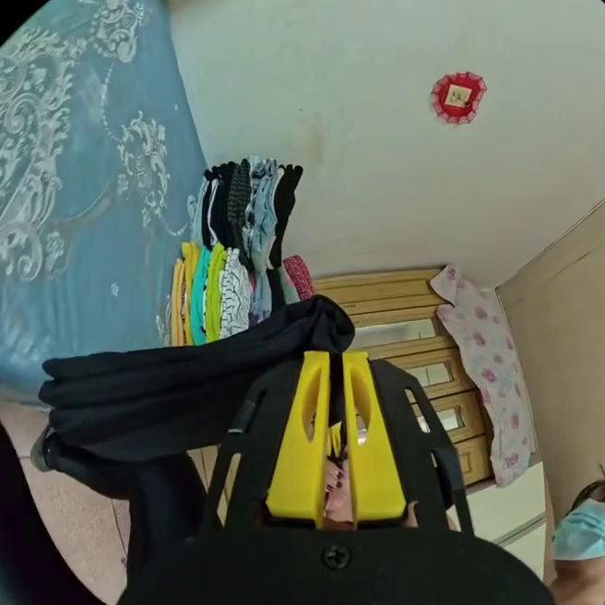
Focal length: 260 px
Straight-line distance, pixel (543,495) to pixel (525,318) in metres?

2.36 m

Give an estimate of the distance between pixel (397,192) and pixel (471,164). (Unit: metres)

0.61 m

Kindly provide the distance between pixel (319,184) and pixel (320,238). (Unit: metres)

0.59 m

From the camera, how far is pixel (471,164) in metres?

1.53 m

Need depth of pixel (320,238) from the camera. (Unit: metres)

2.24 m

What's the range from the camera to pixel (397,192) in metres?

1.81 m

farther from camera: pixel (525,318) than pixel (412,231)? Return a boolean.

true

